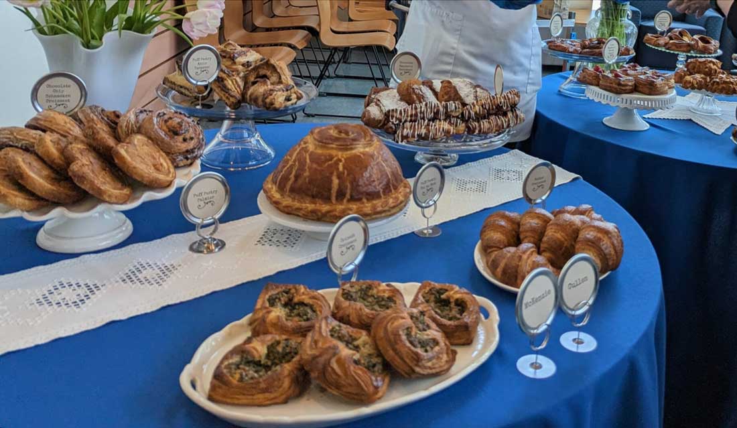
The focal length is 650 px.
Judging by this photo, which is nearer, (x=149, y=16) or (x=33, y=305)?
(x=33, y=305)

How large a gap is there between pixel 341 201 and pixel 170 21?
3.02 metres

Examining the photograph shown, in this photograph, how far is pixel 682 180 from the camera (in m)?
1.78

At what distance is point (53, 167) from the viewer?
107 centimetres

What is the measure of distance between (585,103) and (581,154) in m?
0.45

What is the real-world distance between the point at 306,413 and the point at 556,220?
598 millimetres

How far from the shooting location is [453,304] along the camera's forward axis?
896mm

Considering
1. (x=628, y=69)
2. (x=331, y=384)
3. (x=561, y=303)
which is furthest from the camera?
(x=628, y=69)

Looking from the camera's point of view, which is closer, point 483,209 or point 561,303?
point 561,303

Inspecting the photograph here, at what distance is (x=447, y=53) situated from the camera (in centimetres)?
204

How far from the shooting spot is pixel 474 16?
1.98m

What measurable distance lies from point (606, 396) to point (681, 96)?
2.05m

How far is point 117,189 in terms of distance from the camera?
1073mm

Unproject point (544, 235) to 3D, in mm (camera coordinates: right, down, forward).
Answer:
(305, 37, 1126)

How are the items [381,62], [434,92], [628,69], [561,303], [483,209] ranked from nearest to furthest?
1. [561,303]
2. [483,209]
3. [434,92]
4. [628,69]
5. [381,62]

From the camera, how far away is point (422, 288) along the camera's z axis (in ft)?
3.04

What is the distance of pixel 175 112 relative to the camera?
50.0 inches

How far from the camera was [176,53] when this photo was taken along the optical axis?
154 inches

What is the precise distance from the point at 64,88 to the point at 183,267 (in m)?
0.51

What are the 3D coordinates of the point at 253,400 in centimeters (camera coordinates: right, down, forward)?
(-13, 21, 74)

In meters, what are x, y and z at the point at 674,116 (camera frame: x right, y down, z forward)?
(1.04, -0.33, 2.21)

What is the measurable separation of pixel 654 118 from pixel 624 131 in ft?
0.76

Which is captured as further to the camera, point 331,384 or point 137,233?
point 137,233
